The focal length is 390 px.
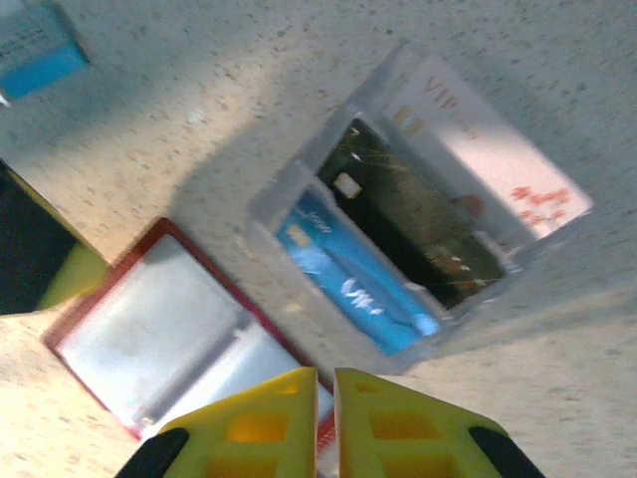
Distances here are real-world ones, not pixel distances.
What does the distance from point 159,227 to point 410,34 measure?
183 millimetres

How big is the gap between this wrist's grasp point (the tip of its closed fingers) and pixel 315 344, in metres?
0.127

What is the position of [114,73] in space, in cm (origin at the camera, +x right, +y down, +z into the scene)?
(-12.5, -10.4, 23.6)

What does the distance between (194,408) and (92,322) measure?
77mm

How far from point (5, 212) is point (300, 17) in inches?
7.12

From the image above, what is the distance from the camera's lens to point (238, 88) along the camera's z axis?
0.750 ft

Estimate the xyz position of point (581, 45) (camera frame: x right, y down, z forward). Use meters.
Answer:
(0.144, -0.109, 0.213)

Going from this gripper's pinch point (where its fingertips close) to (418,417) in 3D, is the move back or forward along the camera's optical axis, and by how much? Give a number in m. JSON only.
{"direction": "back", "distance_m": 0.023}

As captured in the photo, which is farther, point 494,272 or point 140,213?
point 140,213

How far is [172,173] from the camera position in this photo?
0.754ft

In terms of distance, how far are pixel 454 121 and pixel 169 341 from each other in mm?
183

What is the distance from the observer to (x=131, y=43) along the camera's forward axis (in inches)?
9.27

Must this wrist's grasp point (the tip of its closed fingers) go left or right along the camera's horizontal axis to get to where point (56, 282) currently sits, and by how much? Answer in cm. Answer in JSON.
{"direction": "left", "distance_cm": 11.8}

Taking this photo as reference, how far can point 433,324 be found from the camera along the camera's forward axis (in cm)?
17.1

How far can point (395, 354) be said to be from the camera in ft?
0.637

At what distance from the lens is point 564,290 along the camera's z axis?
0.208 metres

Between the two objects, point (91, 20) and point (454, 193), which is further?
point (91, 20)

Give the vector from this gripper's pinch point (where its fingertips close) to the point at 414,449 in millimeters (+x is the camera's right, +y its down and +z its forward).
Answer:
(13, -4, -35)

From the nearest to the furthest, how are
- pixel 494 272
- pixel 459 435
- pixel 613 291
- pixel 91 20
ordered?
pixel 459 435
pixel 494 272
pixel 613 291
pixel 91 20

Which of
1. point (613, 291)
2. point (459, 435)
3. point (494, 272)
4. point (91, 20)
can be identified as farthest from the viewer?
point (91, 20)

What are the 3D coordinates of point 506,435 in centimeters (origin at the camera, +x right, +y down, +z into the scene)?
(2.9, 3.0, 6.1)

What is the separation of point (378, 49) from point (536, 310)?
170mm

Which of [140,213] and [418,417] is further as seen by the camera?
[140,213]

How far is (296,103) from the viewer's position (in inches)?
8.86

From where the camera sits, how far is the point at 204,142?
0.751 feet

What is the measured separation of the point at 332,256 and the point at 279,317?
5.8 cm

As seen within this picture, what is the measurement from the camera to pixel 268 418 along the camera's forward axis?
0.230ft
